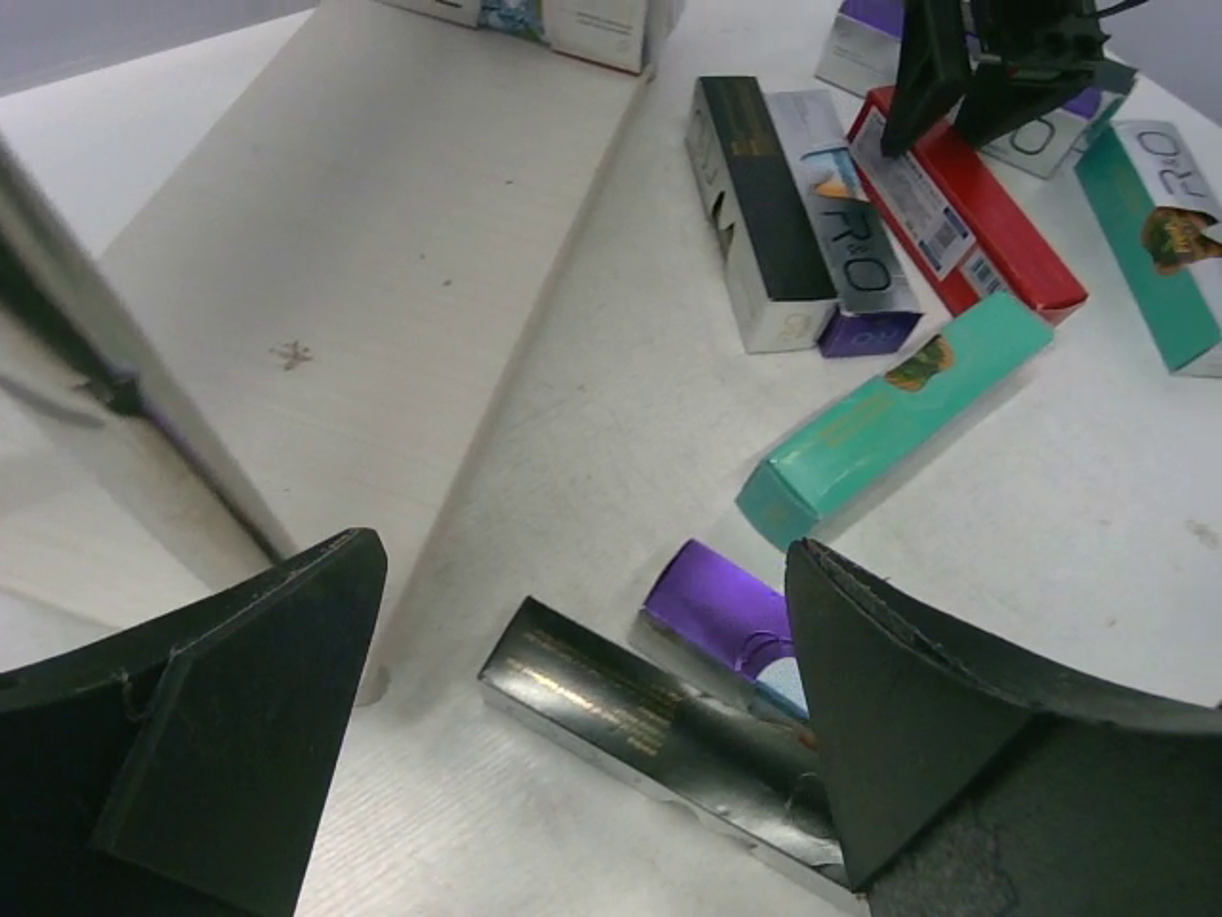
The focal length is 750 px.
nearer of the red toothpaste @ (951, 214) and the teal carton @ (812, 476)	the teal carton
the teal carton @ (812, 476) width, estimated	4.0 centimetres
the teal carton @ (812, 476)–the red toothpaste @ (951, 214) distance	21.3 centimetres
